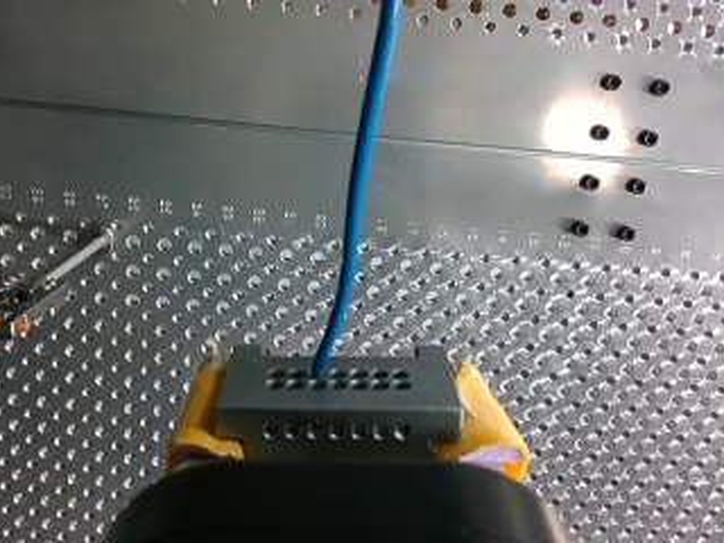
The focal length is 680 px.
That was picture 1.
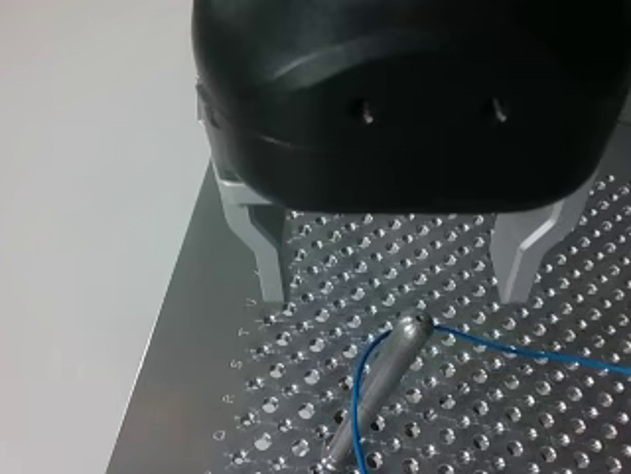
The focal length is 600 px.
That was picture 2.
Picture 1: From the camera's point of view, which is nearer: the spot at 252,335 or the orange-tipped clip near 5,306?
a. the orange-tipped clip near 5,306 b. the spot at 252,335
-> a
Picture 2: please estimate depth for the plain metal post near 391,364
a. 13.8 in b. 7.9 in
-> b
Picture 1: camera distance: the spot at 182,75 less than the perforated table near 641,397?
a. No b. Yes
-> b
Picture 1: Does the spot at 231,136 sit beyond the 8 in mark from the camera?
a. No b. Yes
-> b
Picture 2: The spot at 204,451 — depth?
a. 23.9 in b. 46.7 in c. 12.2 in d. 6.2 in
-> c
